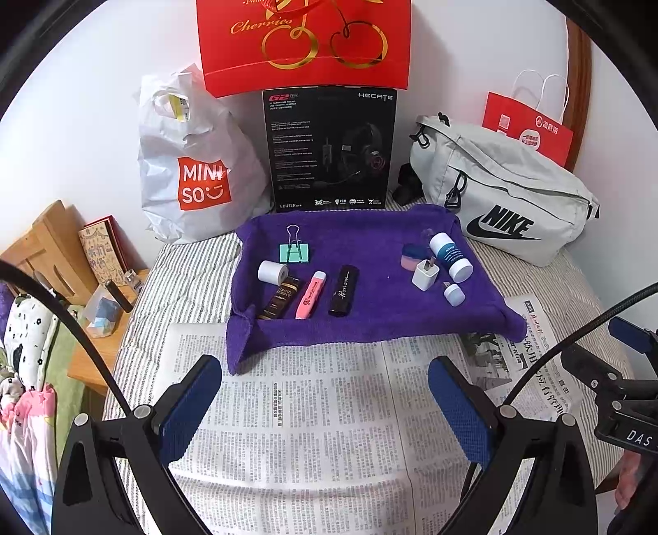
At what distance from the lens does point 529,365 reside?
23.7cm

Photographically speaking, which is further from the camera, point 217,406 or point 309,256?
point 309,256

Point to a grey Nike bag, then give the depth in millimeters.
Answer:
(502, 194), 321 millimeters

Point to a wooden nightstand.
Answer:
[93,360]

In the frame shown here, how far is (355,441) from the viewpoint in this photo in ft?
0.68

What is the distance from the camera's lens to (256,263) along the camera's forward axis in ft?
1.12

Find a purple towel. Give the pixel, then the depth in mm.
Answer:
(370, 321), 256 mm

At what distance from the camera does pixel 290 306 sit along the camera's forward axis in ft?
1.02

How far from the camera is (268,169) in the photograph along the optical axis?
0.41 metres

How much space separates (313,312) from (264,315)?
5.9 centimetres

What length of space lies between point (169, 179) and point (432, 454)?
498mm

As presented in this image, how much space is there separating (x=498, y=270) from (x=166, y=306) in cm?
53.3

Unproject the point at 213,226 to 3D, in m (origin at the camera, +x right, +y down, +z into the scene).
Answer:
(-0.188, -0.101, 0.387)

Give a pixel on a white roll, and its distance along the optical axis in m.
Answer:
(272, 272), 0.316 m

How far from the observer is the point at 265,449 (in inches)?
7.90

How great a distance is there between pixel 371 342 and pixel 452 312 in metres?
0.10

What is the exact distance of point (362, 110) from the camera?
0.32 metres

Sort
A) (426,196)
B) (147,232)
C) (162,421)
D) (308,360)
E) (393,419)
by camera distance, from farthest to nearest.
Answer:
(147,232), (426,196), (308,360), (393,419), (162,421)

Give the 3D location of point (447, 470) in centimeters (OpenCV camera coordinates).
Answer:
(11.8, 17.7, 17.3)

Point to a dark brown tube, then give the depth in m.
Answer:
[280,303], 0.302 m

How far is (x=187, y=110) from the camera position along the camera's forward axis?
0.22 m

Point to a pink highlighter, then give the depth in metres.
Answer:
(311, 294), 0.307 metres

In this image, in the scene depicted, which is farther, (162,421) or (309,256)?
(309,256)
